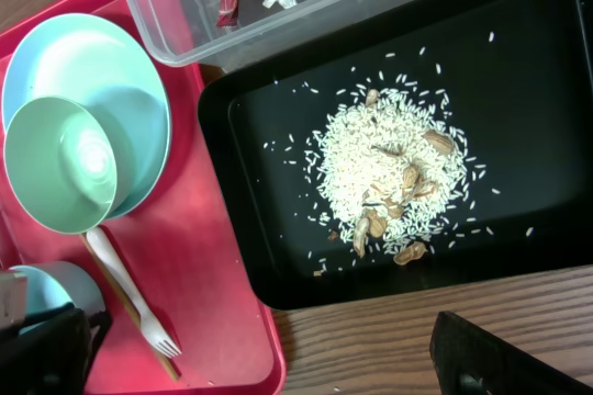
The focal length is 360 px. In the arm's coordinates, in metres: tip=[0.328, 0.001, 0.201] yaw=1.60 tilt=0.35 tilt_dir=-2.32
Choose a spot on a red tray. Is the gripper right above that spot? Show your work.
Red tray: pixel (174, 241)
Where the gripper would land: (325, 194)
Gap right in the image ≈ -0.143 m
Gap up in the image ≈ -0.055 m
Image right, in the arm's axes = (cos(yaw), sin(yaw)) = (cos(1.60), sin(1.60)) = (-0.029, 1.000)
Image up, in the arm's axes = (-sin(yaw), cos(yaw)) = (-1.000, -0.029)
Move = gap right · image right + gap up · image up = -0.143 · (-0.029, 1.000) + (-0.055) · (-1.000, -0.029) = (0.059, -0.141) m
Goal = tip + move = (0.328, 0.001) + (0.059, -0.141) = (0.387, -0.140) m
Distance to move = √(0.059² + (-0.141)²) = 0.153 m
Lined up (within 0.02 m)? 0.153 ≥ 0.02, so no
